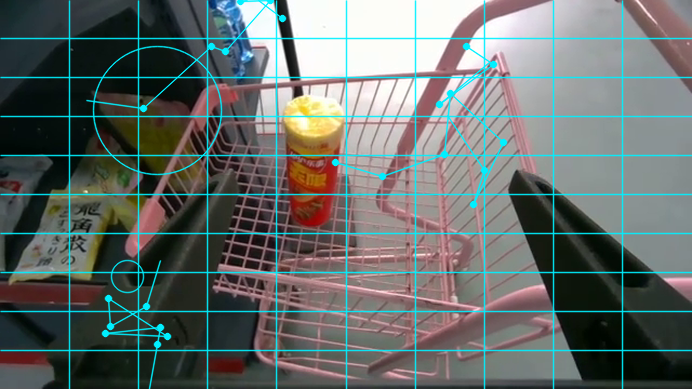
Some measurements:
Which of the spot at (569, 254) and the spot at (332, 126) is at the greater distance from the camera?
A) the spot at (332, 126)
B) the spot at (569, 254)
A

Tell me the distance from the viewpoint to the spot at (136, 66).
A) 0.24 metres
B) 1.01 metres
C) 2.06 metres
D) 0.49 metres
D

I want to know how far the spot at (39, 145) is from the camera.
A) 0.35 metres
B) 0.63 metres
B

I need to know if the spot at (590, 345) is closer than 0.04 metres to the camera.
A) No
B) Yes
A

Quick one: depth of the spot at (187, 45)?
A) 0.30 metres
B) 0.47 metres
B

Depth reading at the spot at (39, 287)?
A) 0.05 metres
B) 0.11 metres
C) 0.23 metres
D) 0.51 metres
D

